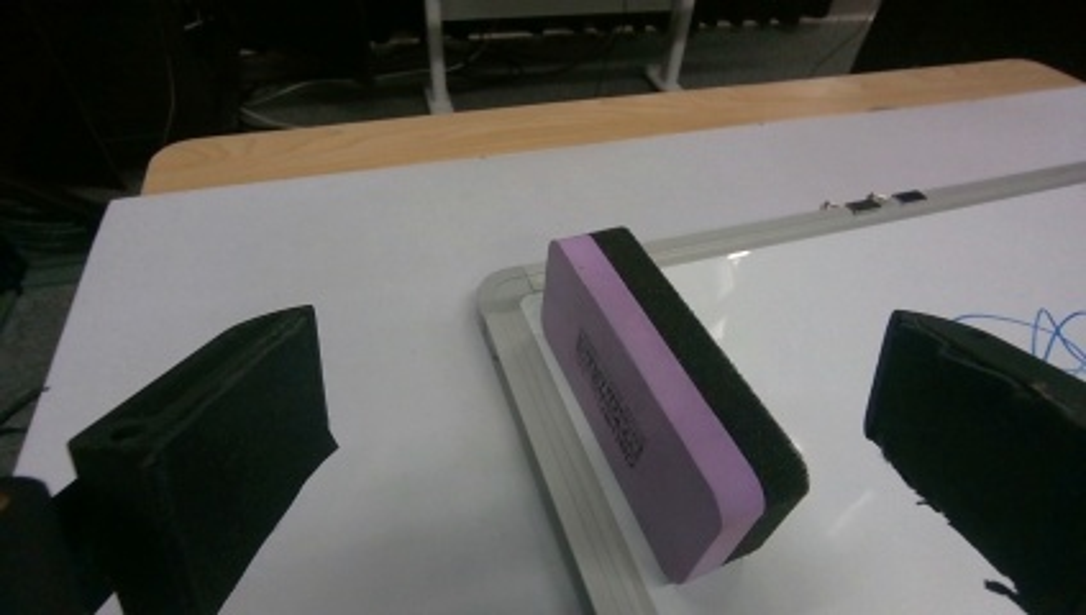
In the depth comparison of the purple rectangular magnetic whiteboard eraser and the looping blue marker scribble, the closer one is the purple rectangular magnetic whiteboard eraser.
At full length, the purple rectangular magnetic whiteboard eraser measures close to 10.8 cm.
